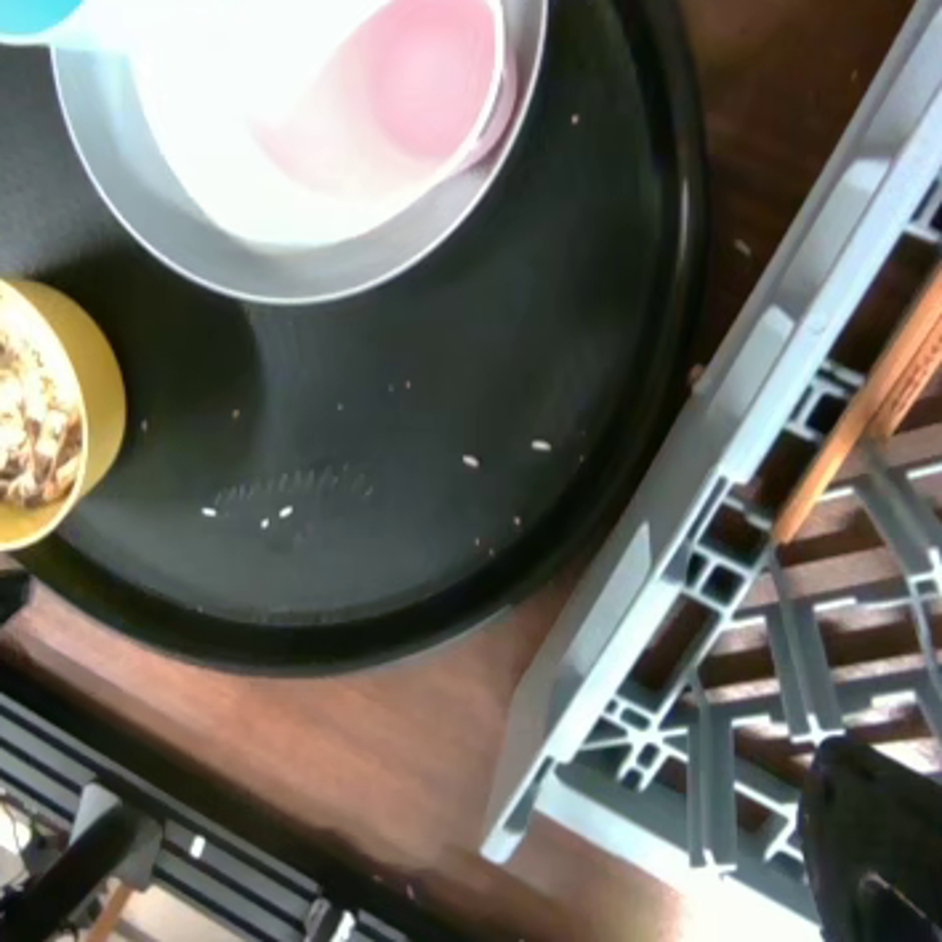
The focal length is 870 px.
The grey plate near (315, 275) lies roughly 25.4 cm from the fingertips.
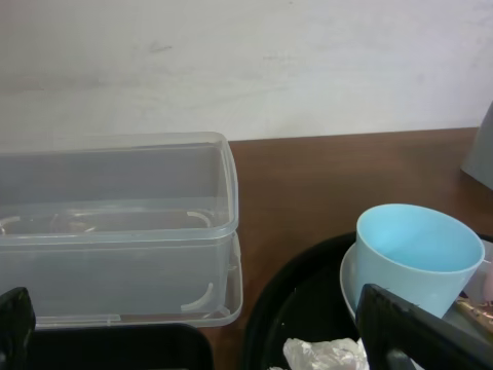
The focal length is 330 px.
The light-blue cup near (419, 251) lies roughly 24.5 cm from the fingertips.
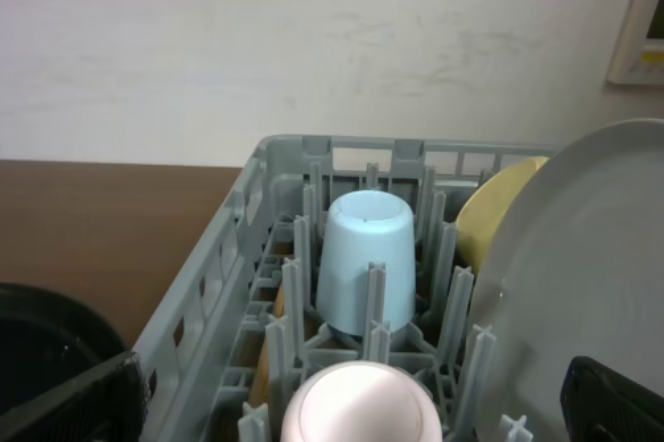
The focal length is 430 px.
The grey plate near (623, 281) lies roughly 17.1 cm from the fingertips.
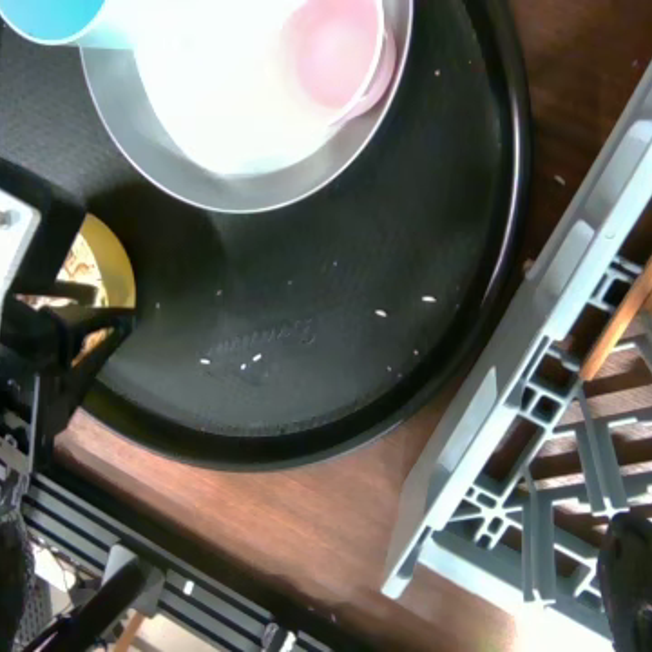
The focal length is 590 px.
The grey plate near (258, 192) lies roughly 26.0 cm from the fingertips.
